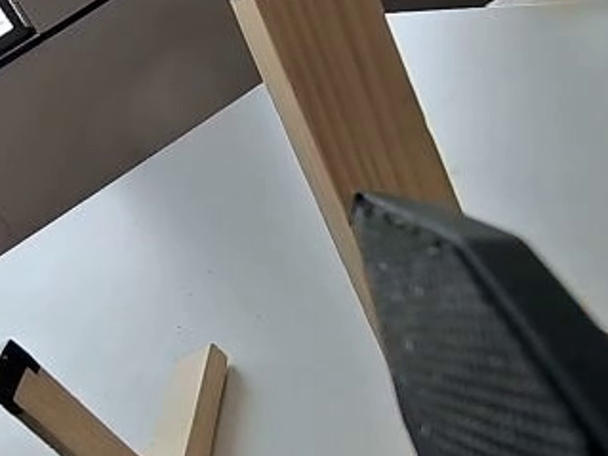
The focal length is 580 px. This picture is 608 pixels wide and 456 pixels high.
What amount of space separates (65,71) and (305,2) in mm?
1350

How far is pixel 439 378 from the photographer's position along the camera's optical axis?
84 mm

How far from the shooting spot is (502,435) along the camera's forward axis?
0.071m

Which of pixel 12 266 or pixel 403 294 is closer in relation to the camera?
pixel 403 294

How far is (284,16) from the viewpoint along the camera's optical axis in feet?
0.508

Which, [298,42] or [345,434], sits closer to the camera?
[298,42]

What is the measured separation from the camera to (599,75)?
510 millimetres

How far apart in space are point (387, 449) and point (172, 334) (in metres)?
0.207

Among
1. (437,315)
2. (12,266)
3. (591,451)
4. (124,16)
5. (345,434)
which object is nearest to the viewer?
(591,451)

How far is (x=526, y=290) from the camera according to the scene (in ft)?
0.235

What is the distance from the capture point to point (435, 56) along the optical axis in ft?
2.205

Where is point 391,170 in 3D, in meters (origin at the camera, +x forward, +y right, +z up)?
(0.174, 0.024, 0.017)

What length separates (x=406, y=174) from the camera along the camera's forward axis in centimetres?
17.6

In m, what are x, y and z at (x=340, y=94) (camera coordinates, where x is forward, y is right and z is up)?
(0.164, 0.010, 0.037)

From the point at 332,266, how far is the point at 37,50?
116.1 cm

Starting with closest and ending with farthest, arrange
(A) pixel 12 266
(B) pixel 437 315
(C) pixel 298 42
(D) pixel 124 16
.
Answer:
(B) pixel 437 315, (C) pixel 298 42, (A) pixel 12 266, (D) pixel 124 16

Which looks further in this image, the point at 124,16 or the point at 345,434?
the point at 124,16

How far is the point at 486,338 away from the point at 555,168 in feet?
1.311

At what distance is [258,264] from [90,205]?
1.296 ft

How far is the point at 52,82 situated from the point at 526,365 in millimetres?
1458

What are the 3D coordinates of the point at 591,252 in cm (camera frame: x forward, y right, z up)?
(36.9, 15.6, -1.2)

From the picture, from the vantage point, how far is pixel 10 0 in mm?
1260

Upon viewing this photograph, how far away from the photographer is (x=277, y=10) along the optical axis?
154mm
